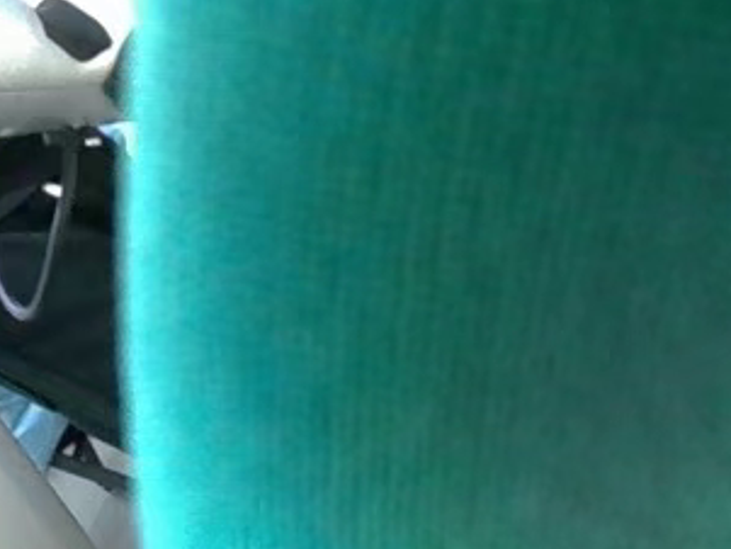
distance from camera to the spot at pixel (698,83): 49 mm.
measured depth of the spot at pixel (632,74): 49 mm.
sensor-to-spot at pixel (146,453) distance: 57 mm.
